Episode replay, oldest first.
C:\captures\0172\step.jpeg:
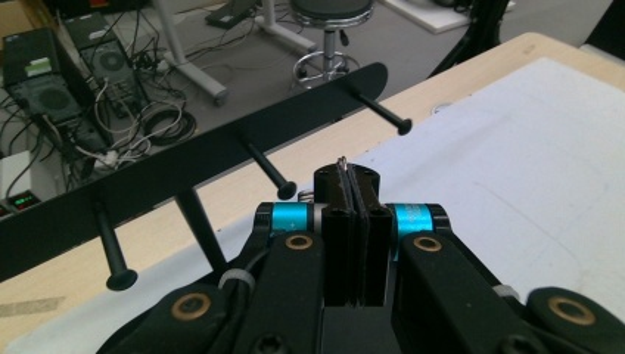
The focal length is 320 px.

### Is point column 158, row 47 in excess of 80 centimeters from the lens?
yes

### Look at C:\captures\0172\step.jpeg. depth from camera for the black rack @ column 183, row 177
14.2 centimeters

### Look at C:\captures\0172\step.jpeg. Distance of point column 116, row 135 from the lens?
144.7 centimeters

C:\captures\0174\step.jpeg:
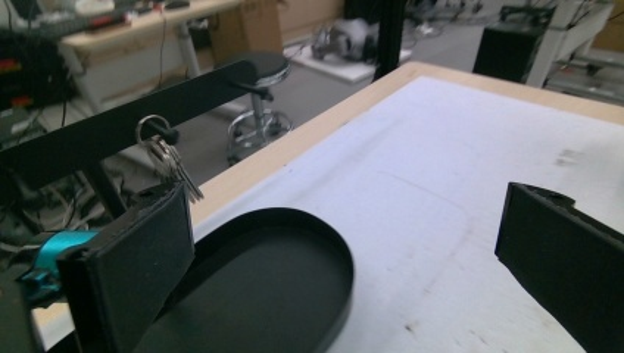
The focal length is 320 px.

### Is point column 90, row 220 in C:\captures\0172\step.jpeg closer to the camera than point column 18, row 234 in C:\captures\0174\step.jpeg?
yes

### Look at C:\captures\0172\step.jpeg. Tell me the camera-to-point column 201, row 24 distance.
208.8 centimeters

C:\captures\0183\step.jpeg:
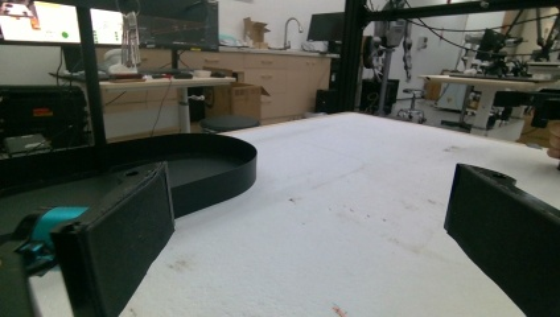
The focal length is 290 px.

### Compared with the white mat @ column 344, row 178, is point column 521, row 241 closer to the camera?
yes

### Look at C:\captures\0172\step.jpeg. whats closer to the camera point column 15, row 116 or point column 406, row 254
point column 406, row 254

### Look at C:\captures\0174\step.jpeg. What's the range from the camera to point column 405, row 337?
26.1 centimeters

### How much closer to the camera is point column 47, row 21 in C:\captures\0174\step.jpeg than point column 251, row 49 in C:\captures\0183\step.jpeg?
156.1 centimeters

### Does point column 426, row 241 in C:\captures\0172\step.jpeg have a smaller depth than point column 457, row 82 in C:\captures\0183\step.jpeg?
yes

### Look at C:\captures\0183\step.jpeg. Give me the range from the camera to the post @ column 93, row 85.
29.5 centimeters

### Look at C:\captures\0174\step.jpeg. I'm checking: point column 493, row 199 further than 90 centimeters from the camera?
no

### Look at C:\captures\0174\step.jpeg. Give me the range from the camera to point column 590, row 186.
39.2 centimeters

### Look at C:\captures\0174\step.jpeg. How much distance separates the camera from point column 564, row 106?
57.2 centimeters

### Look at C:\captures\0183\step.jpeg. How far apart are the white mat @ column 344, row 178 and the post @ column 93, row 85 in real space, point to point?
29.3 centimeters

